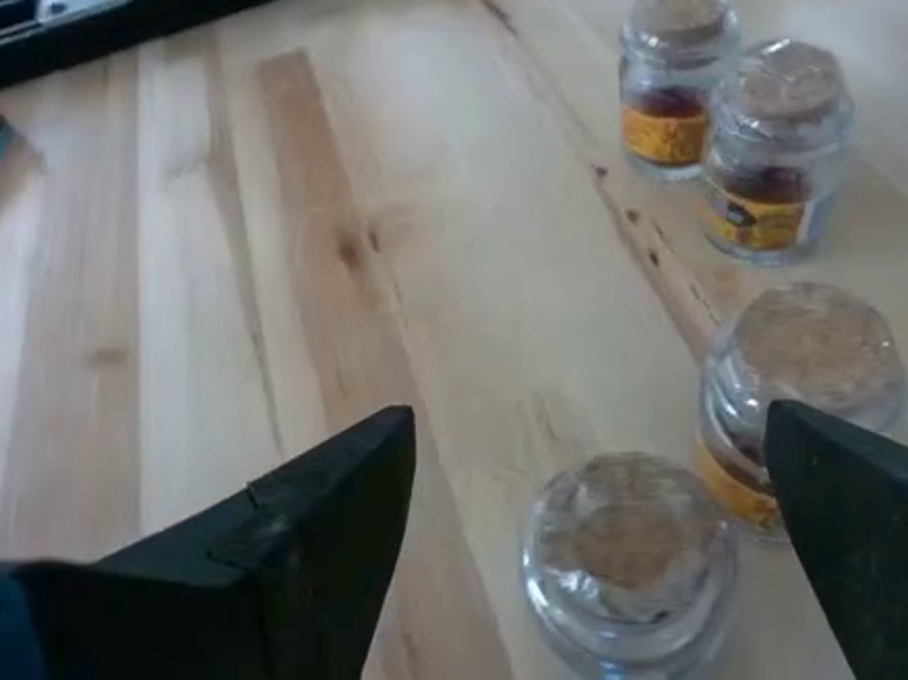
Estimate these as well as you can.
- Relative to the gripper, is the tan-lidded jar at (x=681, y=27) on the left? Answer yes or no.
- no
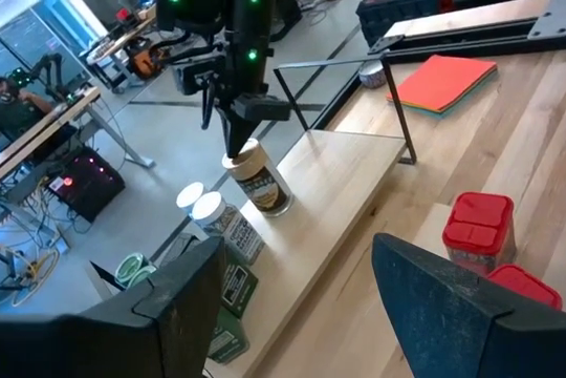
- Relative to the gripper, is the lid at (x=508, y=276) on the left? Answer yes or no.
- no
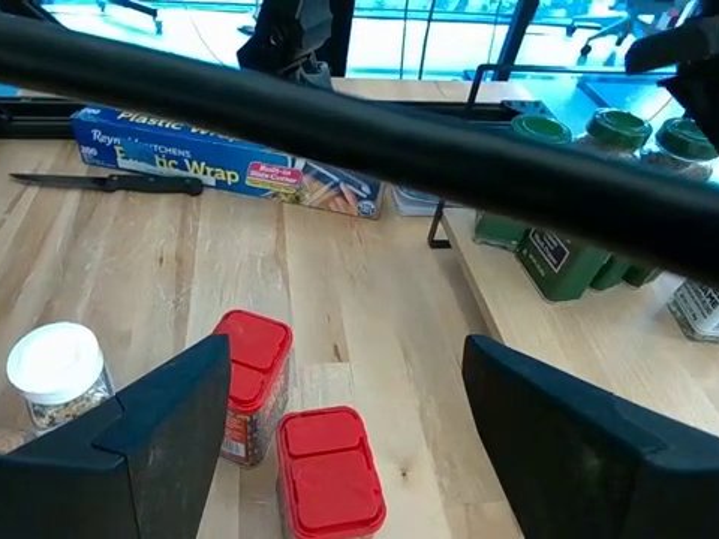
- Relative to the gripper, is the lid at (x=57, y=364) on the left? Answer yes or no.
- yes
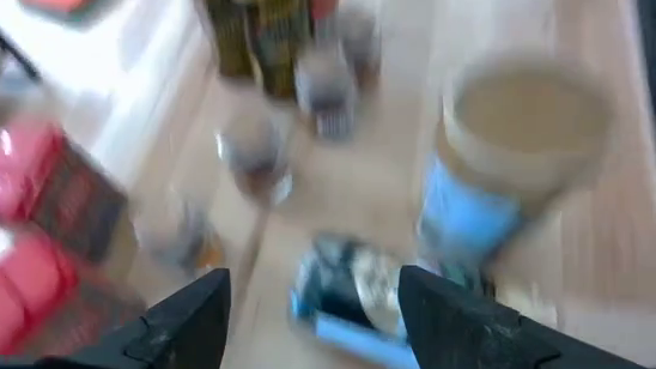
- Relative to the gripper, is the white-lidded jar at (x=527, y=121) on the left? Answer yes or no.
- no
